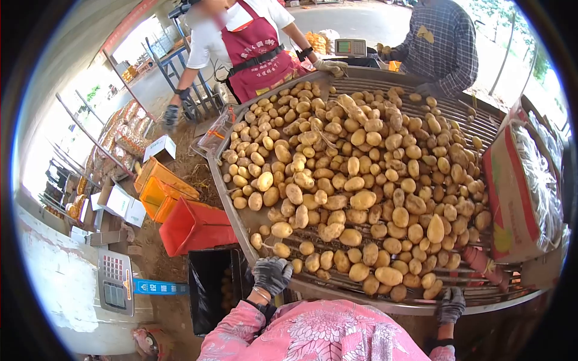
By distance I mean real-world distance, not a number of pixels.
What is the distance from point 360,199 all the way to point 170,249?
0.978 meters

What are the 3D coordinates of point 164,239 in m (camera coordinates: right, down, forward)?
(-0.762, 0.328, 0.837)

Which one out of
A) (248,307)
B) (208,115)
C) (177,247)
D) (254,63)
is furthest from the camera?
(208,115)

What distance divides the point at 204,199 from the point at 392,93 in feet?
5.448

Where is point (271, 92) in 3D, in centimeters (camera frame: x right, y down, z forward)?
(-11.8, -45.4, 84.0)

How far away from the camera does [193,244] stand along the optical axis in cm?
83.8

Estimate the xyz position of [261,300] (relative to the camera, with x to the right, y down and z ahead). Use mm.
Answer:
(-83, 289, 382)

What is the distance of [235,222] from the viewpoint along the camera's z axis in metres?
0.569

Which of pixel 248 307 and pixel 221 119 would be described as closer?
pixel 248 307

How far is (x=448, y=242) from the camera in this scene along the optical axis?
382 millimetres

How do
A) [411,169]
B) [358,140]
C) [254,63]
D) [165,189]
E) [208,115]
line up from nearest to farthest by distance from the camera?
[411,169]
[358,140]
[254,63]
[165,189]
[208,115]

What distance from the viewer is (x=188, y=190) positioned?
1.505m

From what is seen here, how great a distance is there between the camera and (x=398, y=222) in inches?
17.14

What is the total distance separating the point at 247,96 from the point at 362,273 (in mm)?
887

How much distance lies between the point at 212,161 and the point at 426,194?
794 mm

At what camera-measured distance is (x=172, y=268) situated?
132.4 centimetres

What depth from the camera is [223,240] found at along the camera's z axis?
98.6 centimetres

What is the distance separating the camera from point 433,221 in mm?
389

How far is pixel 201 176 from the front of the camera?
1.681 meters

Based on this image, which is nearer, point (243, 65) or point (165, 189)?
point (243, 65)

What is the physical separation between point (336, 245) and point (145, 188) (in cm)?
125.3

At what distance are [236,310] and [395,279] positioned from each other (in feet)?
1.306

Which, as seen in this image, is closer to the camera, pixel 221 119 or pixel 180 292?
pixel 180 292
